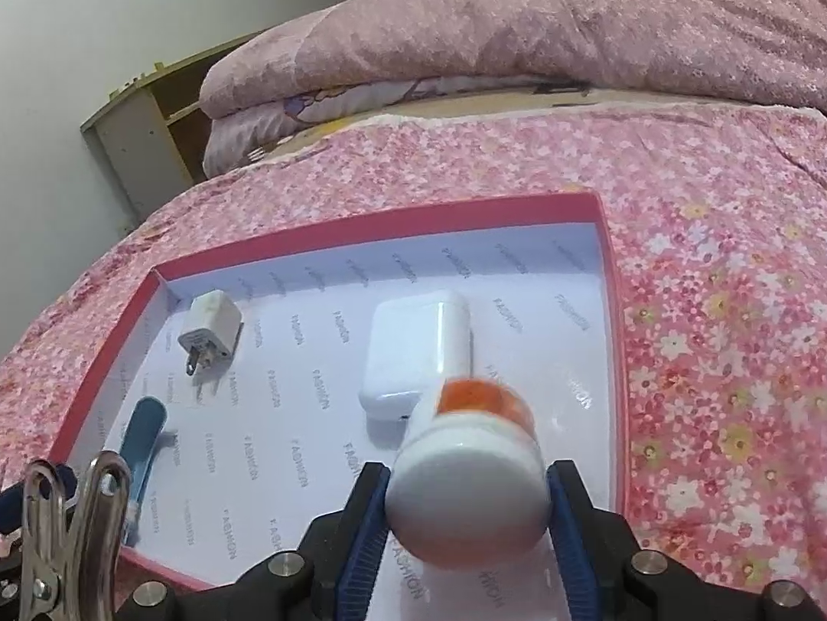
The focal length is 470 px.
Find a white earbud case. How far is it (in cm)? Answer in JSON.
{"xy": [415, 349], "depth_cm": 17.1}
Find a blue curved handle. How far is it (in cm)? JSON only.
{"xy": [140, 452], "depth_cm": 19.0}
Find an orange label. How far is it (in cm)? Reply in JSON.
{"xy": [483, 398], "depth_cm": 12.2}
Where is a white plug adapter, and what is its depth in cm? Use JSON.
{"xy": [210, 324], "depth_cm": 20.9}
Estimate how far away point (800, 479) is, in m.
0.119
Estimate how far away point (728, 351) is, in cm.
15.8
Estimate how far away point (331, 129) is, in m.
0.621
